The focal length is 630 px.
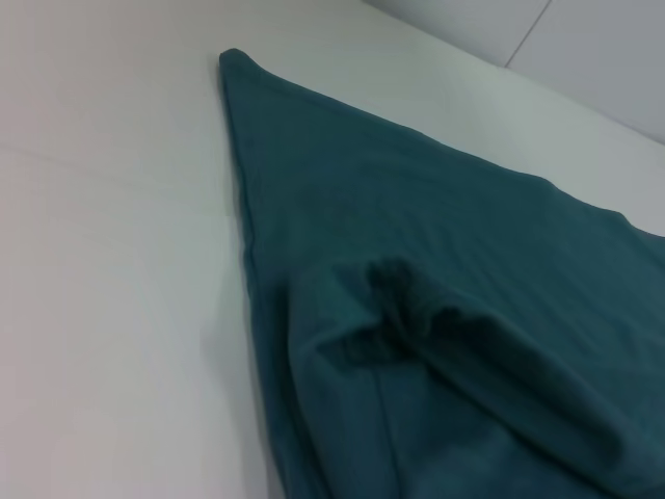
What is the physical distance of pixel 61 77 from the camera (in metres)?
0.349

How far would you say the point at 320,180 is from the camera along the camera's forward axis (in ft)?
1.301

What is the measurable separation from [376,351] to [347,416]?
2.11 inches

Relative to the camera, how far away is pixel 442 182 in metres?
0.486

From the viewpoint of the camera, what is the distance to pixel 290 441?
0.763 feet

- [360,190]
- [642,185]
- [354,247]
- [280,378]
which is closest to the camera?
[280,378]

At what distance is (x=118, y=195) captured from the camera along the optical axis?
0.972 feet

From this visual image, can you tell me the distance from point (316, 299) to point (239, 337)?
4.2 centimetres

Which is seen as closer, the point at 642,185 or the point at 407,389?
the point at 407,389

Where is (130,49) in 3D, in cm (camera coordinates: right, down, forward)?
(-12.5, -13.2, 41.0)

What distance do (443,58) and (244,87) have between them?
40.6cm

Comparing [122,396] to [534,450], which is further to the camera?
[534,450]

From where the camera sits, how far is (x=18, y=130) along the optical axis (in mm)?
298

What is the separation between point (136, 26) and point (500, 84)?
1.699ft

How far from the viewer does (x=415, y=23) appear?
33.04 inches

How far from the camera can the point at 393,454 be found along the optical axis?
0.247 metres

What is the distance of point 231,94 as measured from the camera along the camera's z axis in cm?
42.5

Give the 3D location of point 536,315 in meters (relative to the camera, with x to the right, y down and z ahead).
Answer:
(0.132, 0.038, 0.398)

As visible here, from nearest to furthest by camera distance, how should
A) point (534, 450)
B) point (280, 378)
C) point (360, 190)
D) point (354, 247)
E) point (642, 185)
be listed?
point (280, 378), point (534, 450), point (354, 247), point (360, 190), point (642, 185)

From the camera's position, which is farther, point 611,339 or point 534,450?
point 611,339

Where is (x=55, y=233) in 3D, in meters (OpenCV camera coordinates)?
(-0.110, -0.008, 0.260)

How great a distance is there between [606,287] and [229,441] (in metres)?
0.359

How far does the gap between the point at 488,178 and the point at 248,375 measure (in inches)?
13.89
